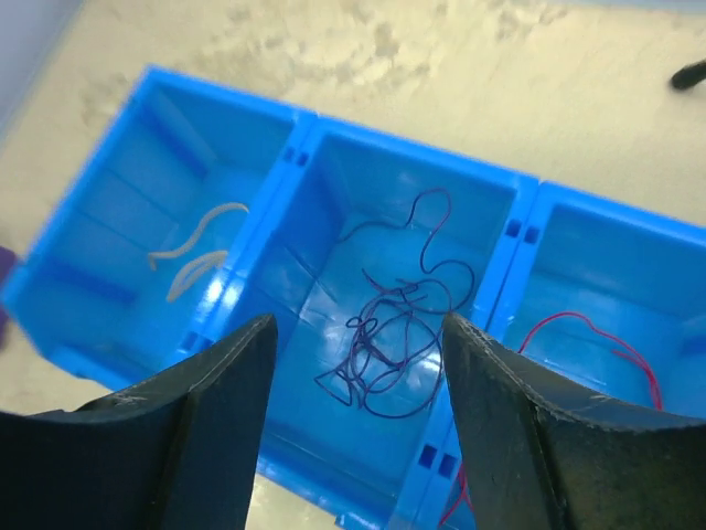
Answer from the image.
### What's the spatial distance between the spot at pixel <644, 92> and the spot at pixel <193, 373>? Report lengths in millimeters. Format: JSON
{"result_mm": 455}

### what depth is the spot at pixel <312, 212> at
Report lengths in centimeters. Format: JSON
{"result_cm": 31.8}

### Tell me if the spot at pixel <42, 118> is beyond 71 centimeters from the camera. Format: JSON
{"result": false}

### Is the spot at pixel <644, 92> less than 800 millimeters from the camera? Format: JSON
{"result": true}

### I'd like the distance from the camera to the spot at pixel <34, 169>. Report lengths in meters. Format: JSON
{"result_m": 0.468}

